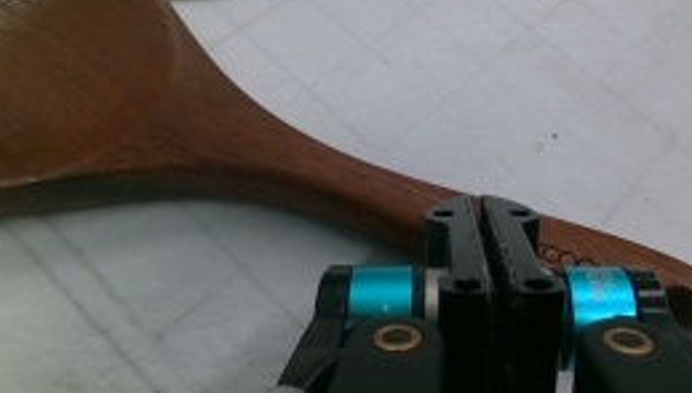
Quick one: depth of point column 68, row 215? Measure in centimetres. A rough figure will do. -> 12 centimetres
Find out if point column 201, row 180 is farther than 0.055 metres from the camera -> yes
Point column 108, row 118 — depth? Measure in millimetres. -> 114 millimetres
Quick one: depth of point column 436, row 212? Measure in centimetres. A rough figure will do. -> 9 centimetres
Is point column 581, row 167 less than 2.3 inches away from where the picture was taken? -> no
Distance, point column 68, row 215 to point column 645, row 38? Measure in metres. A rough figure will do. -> 0.15 metres
